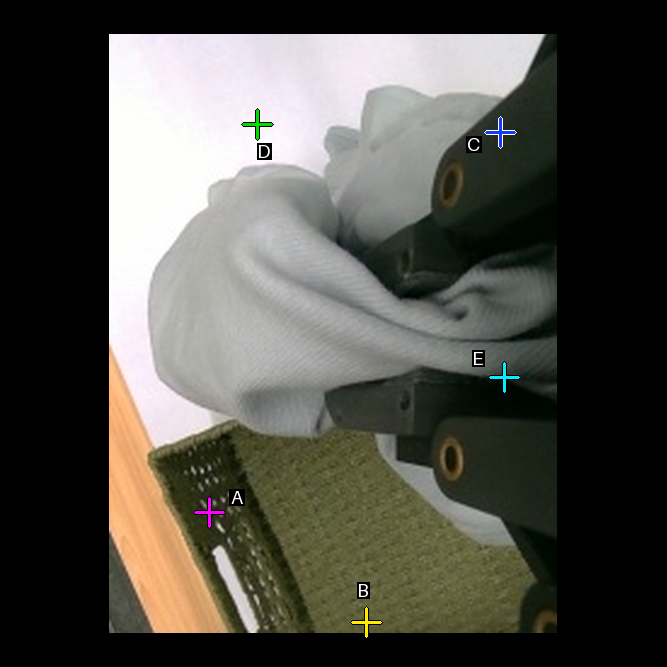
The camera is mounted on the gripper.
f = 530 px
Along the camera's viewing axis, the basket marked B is 441 millimetres out.
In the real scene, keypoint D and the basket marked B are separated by 448 millimetres, point to point.
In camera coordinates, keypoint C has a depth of 68 millimetres.
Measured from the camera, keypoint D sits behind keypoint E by 399 millimetres.
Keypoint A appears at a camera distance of 404 millimetres.
